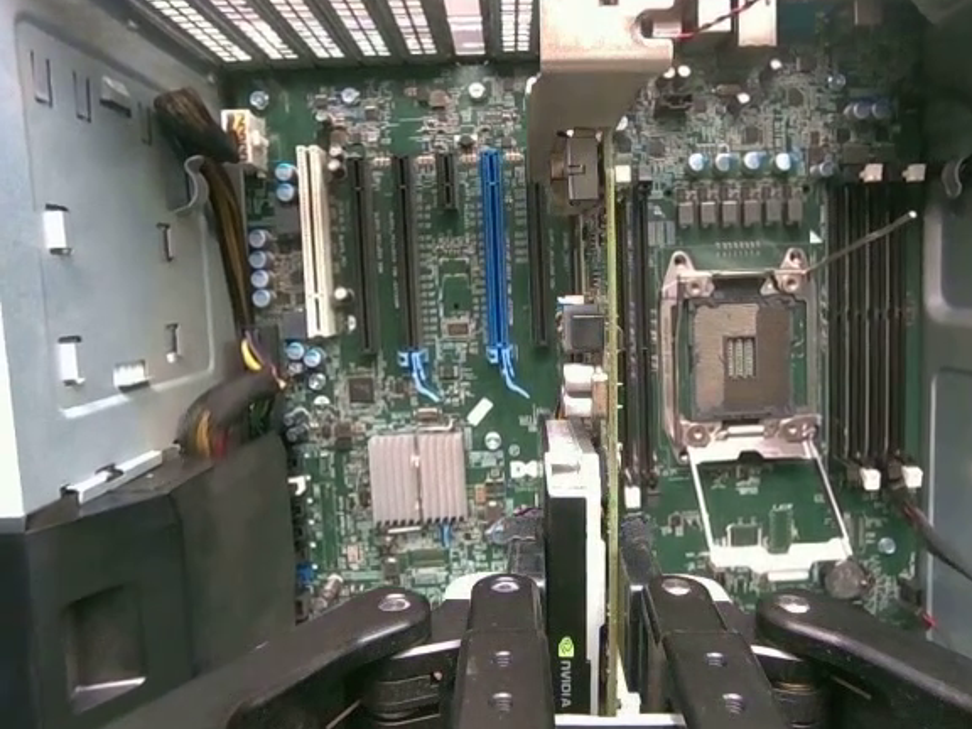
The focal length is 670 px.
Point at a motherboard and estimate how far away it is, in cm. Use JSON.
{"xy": [429, 294], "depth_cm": 31.4}
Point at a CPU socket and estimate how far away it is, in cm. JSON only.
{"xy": [736, 328], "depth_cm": 31.9}
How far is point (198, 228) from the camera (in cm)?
27.8
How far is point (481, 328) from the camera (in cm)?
31.7
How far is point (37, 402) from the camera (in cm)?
18.0
